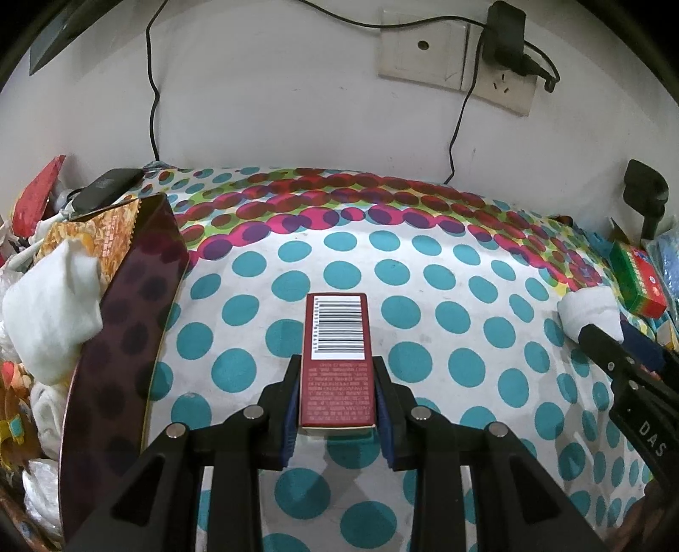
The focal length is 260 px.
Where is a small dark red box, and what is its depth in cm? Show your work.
Location: (337, 360)
Edges: (303, 360), (372, 361)
Size in the image = √((372 - 303)² + (361 - 360)²) = 69 px
True size ≈ 2.7 cm
Depth = focal length · true size / size in the image = 260 · 2.7 / 69 = 10.2 cm
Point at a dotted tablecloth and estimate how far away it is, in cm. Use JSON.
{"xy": [424, 297], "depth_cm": 15.9}
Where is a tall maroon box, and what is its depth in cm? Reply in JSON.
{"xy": [122, 339], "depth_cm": 9.2}
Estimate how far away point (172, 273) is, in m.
0.149
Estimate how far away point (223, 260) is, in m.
0.175
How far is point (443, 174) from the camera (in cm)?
26.0
